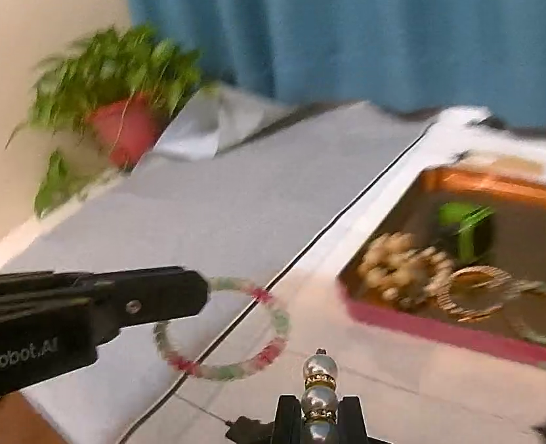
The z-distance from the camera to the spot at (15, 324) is 7.8 cm.
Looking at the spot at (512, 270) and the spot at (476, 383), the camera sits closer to the spot at (476, 383).
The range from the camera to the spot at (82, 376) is 29.3 cm.
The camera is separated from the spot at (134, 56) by 66.7 cm.
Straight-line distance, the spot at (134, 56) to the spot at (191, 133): 19.1 cm.
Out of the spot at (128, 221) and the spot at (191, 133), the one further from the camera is the spot at (191, 133).
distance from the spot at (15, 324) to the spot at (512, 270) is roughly 32.9 cm
